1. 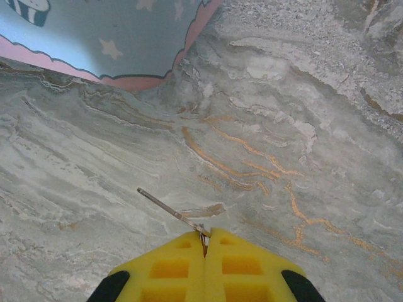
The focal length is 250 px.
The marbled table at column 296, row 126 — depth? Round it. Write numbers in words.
Fourteen centimetres
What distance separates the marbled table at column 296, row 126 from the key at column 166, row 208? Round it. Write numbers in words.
Nine centimetres
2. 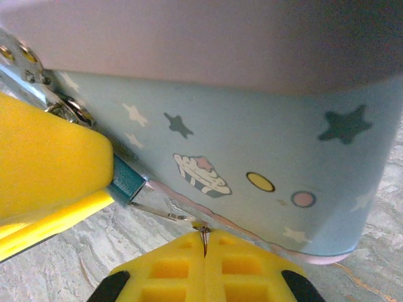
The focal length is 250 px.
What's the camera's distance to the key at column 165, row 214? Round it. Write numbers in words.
Sixteen centimetres
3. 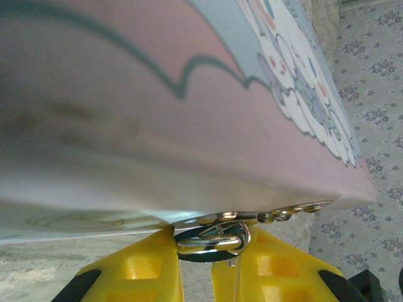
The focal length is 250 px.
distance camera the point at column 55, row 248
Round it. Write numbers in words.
Thirteen centimetres
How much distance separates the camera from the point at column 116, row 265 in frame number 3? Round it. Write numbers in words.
Six centimetres
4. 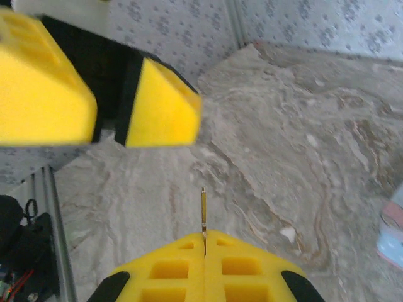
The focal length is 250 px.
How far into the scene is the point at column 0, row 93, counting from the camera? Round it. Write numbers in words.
Seven centimetres
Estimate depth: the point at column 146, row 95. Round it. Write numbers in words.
Fourteen centimetres
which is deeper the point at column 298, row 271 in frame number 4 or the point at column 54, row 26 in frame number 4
The point at column 54, row 26 in frame number 4
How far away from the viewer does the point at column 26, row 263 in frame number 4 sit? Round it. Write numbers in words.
Forty-one centimetres
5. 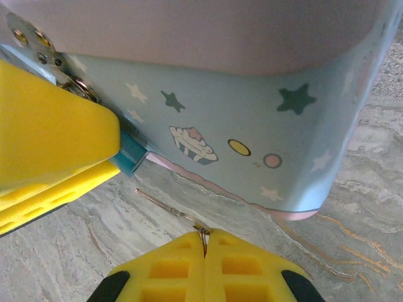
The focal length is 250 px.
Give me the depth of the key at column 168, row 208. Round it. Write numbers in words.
Sixteen centimetres
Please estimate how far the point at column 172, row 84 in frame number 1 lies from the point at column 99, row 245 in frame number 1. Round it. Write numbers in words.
Ten centimetres
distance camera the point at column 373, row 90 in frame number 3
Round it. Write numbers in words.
Fifty-nine centimetres
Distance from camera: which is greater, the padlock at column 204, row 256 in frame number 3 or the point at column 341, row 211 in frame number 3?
The point at column 341, row 211 in frame number 3
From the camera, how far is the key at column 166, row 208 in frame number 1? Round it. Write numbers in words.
Fourteen centimetres
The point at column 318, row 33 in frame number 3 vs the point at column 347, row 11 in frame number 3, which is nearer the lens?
The point at column 318, row 33 in frame number 3
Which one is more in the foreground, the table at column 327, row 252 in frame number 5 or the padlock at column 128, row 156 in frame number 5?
The padlock
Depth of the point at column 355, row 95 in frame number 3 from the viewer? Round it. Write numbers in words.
Sixty-one centimetres
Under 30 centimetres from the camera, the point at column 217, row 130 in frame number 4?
No
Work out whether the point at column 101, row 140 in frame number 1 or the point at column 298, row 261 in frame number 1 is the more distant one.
The point at column 101, row 140 in frame number 1
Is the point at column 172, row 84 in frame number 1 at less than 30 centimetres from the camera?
Yes
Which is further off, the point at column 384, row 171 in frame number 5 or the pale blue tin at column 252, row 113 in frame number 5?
The point at column 384, row 171 in frame number 5
